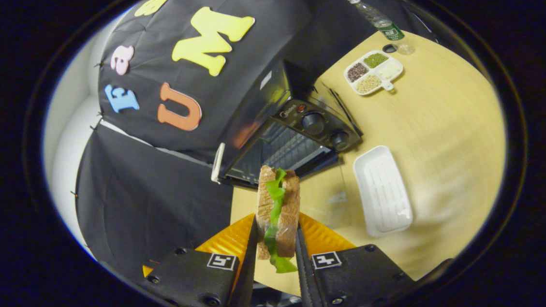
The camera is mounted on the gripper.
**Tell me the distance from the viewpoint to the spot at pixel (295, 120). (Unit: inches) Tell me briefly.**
Measured from the camera, the spot at pixel (295, 120) is 9.6 in away.

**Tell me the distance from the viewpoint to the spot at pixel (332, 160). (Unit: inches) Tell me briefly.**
Measured from the camera, the spot at pixel (332, 160) is 12.8 in away.

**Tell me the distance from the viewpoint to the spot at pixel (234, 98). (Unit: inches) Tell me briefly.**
Measured from the camera, the spot at pixel (234, 98) is 26.7 in away.

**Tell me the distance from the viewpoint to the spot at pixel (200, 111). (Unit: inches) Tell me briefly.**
Measured from the camera, the spot at pixel (200, 111) is 29.3 in away.

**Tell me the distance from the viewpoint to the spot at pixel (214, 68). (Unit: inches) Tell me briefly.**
Measured from the camera, the spot at pixel (214, 68) is 21.7 in away.

